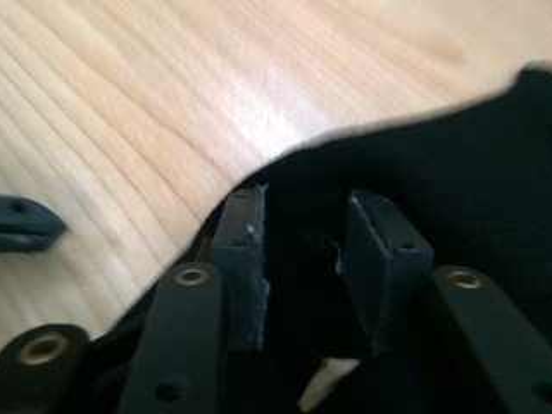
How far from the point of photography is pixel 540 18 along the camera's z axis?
14.7 centimetres

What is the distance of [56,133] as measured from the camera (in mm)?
122

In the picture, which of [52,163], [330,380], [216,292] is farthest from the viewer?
[52,163]

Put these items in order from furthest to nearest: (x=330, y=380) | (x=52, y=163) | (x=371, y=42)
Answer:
(x=371, y=42) → (x=52, y=163) → (x=330, y=380)

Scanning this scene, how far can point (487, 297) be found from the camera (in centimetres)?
6.3

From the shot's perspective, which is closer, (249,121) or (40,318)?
(40,318)

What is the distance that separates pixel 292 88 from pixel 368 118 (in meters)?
0.028

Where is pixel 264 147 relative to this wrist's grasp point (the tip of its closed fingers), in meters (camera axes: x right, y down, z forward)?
(-0.012, -0.026, 0.011)

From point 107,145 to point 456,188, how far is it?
0.105 m

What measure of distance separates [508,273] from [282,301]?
5.6 cm

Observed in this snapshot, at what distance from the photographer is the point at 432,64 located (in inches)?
5.43

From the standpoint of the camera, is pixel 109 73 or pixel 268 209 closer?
pixel 268 209

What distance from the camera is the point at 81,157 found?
0.120 meters

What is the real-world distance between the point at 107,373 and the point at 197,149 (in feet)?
0.253

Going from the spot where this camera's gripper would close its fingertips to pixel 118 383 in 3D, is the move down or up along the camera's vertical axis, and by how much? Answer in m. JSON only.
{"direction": "down", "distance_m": 0.022}

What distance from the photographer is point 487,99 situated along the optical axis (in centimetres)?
12.8

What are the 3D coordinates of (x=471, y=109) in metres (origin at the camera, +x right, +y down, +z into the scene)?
(0.063, -0.032, 0.121)

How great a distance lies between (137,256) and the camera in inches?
4.36

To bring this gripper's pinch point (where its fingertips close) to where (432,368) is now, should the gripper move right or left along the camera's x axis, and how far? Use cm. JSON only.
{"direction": "right", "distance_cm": 1.8}

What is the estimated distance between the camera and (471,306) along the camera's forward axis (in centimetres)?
6.1

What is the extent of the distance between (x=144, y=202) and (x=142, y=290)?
27mm

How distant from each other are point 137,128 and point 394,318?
0.321 ft

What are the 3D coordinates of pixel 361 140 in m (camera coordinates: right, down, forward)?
(0.022, -0.017, 0.098)

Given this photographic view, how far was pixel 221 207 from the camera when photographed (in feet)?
0.334

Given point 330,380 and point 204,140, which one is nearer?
point 330,380

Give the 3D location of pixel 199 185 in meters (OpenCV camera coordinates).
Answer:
(-0.024, -0.007, 0.119)

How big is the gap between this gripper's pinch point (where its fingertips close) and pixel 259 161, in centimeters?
2.7
